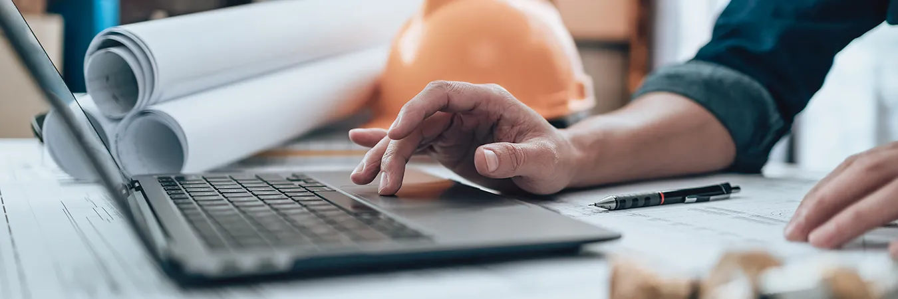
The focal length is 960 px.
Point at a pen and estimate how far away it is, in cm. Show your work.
Pixel: (667, 197)
Opposite edges: (592, 204), (739, 189)
Span in pixels = √((739 - 592)² + (204 - 189)²) = 148 px
Real span ≈ 12.7 cm
Distance = focal length · real span / span in pixels = 960 · 12.7 / 148 = 82.4 cm
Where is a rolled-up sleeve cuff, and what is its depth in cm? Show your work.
Pixel: (726, 107)
Opposite edges: (662, 68), (775, 141)
Span in pixels = √((775 - 662)² + (141 - 68)²) = 135 px
Real span ≈ 14.5 cm
Distance = focal length · real span / span in pixels = 960 · 14.5 / 135 = 103.1 cm
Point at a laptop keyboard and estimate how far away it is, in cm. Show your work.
Pixel: (277, 211)
Opposite edges: (169, 195), (425, 238)
Span in pixels = √((425 - 169)² + (238 - 195)²) = 260 px
Real span ≈ 18.0 cm
Distance = focal length · real span / span in pixels = 960 · 18.0 / 260 = 66.5 cm
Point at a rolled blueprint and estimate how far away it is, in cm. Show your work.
Pixel: (245, 115)
Opposite edges: (118, 156), (382, 68)
Span in pixels = √((382 - 118)² + (156 - 68)²) = 278 px
Real span ≈ 30.9 cm
Distance = focal length · real span / span in pixels = 960 · 30.9 / 278 = 106.7 cm
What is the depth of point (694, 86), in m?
1.030
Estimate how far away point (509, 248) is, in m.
0.610
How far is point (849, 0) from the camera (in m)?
1.023
